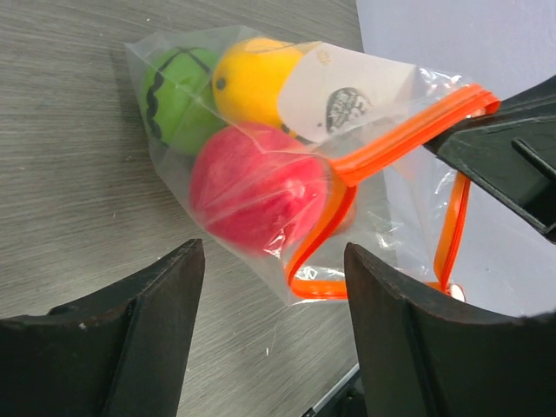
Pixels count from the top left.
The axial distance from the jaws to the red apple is 0.033 metres.
